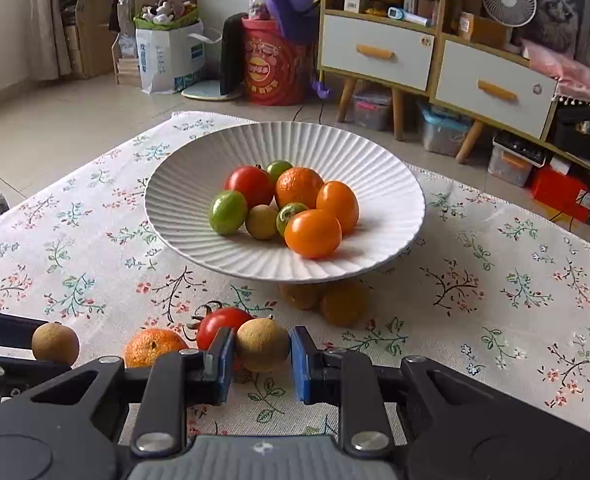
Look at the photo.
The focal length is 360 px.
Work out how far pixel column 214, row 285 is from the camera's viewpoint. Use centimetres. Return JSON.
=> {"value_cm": 24.3}
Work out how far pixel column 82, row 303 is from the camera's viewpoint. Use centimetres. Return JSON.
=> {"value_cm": 22.0}
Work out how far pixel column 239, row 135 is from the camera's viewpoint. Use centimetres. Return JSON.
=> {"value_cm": 33.3}
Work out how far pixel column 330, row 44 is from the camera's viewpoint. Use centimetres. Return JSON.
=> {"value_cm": 104.9}
